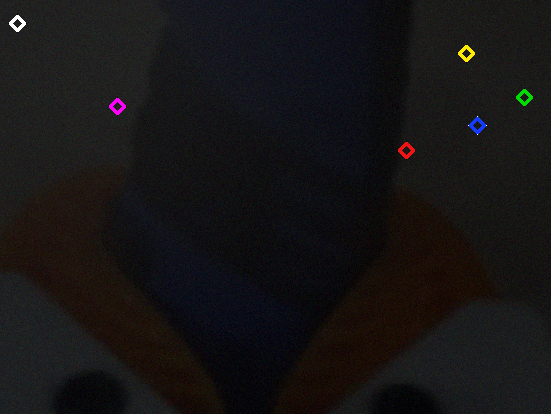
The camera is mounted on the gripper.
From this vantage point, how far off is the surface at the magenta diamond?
43.9 centimetres
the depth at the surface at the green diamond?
43.8 centimetres
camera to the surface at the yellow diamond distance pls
43.9 centimetres
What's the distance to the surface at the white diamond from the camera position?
44.3 centimetres
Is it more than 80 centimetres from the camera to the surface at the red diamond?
no
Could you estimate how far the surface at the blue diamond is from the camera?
43.7 centimetres
